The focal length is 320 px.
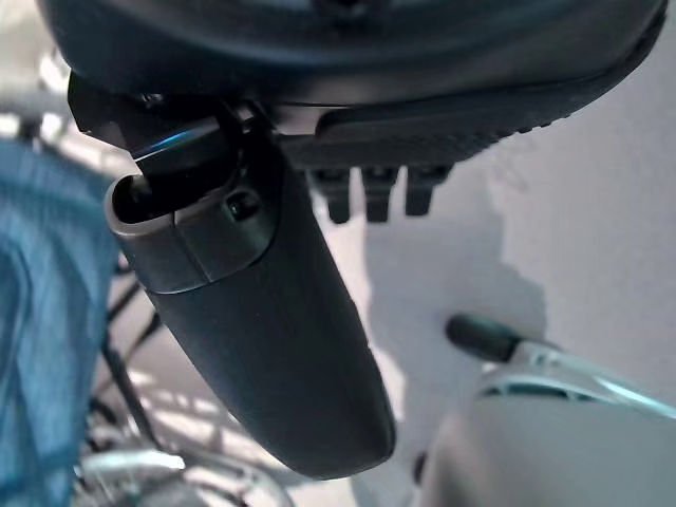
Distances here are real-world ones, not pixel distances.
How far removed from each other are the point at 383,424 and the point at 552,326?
1.822 feet

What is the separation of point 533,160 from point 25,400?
2.493ft

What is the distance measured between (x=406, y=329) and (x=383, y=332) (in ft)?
0.141

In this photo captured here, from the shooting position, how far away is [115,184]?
6.1cm

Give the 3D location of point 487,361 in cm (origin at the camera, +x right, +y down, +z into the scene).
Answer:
(25.9, 16.9, 54.5)

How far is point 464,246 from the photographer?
1.877 ft

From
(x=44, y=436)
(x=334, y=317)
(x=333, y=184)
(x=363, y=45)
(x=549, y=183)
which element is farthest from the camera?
(x=549, y=183)

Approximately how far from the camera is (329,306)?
0.227 feet

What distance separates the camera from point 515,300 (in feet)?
1.772

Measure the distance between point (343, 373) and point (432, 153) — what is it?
5.5 cm

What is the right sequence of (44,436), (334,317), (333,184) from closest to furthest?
1. (334,317)
2. (333,184)
3. (44,436)

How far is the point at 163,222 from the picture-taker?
0.054m

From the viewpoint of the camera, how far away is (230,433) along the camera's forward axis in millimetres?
639

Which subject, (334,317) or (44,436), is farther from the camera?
(44,436)

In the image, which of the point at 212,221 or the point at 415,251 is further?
the point at 415,251

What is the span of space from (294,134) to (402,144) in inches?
0.94

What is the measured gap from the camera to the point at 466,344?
553 mm

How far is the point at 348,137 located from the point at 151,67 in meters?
0.033

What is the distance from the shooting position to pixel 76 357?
1.186ft

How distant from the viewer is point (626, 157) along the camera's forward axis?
0.501 meters

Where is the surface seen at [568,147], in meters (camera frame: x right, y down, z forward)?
(0.388, -0.193, 0.528)

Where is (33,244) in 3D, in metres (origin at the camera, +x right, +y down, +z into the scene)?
(-0.311, -0.019, 0.325)
